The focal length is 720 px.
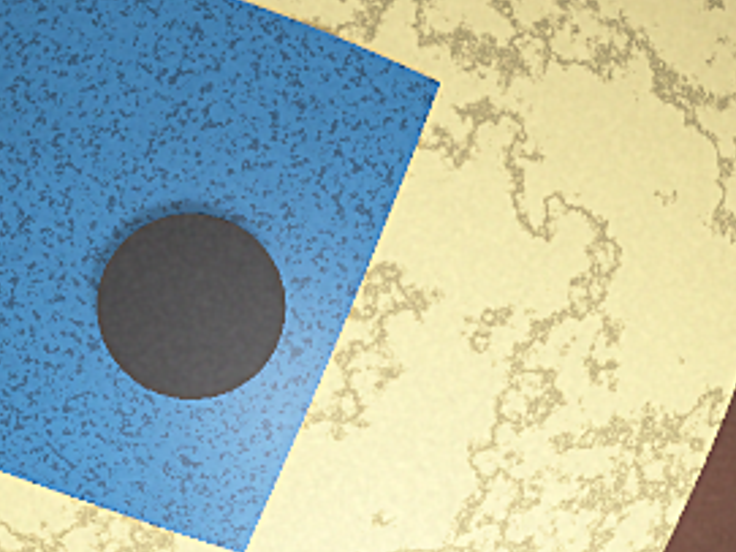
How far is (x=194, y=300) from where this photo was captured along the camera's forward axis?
0.343 metres

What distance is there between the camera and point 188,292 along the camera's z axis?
0.342m

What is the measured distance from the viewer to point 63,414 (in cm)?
34.0

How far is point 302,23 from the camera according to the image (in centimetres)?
34.2

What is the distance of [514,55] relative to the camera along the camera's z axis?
1.205ft

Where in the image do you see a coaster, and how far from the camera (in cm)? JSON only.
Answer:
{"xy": [191, 305], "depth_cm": 34.3}

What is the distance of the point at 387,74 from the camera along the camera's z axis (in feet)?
1.160

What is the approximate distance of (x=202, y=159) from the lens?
340 mm
